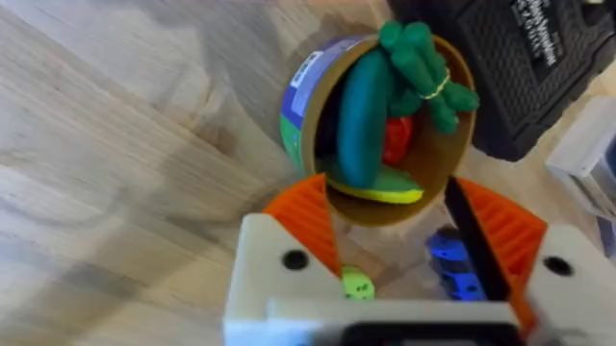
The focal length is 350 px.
- Estimate the teal vegetable's real width, not how big it looks in the image. (Unit: cm)
- 3.1 cm.
- Give an estimate of the overall length of the teal vegetable. (Unit: cm)
- 9.1 cm.
- At what distance from the camera does the bucket appear, in cm?
- 22.4 cm.
- Would you say the teal vegetable or the case is farther from the camera?
- The case.
